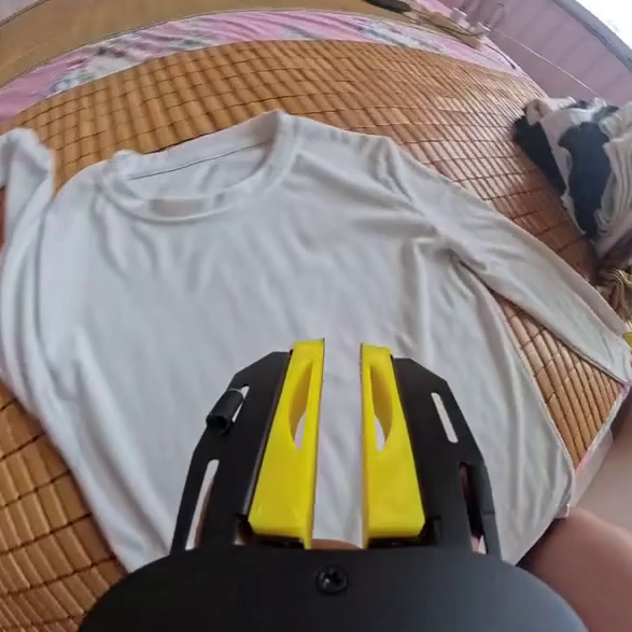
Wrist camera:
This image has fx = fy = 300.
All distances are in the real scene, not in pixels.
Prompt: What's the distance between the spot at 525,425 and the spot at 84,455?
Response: approx. 47.6 cm

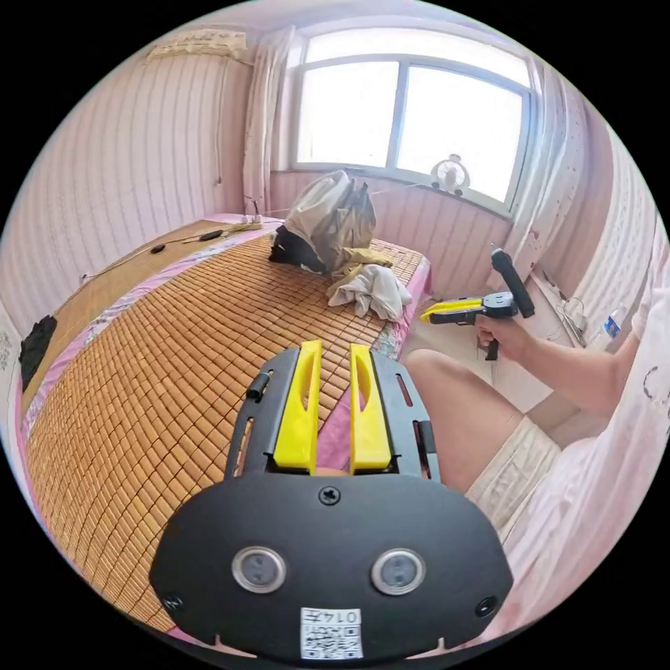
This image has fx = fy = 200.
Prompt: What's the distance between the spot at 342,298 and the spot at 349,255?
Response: approx. 17.7 cm

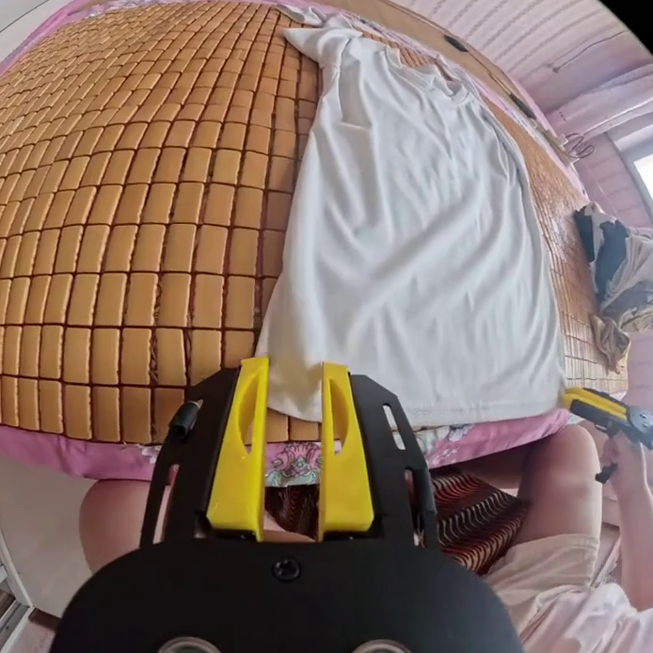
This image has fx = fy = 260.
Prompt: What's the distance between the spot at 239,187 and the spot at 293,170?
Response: approx. 5.8 cm

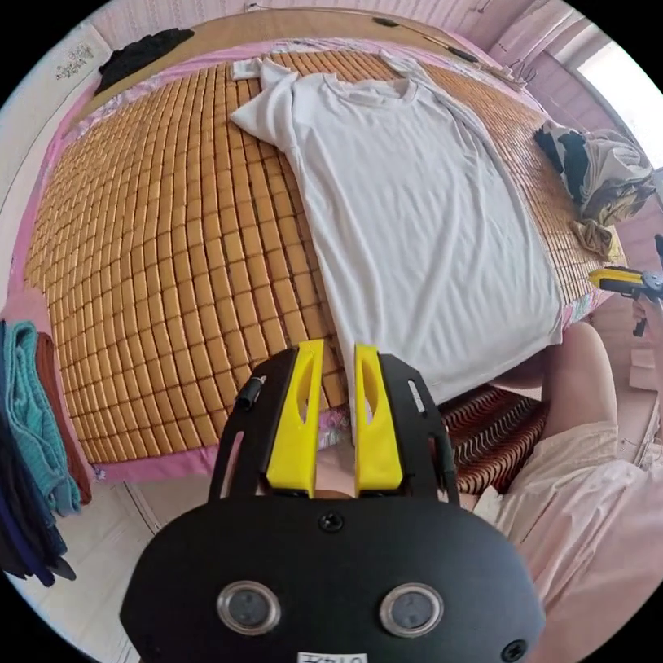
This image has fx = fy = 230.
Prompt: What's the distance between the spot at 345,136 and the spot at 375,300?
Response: approx. 31.3 cm

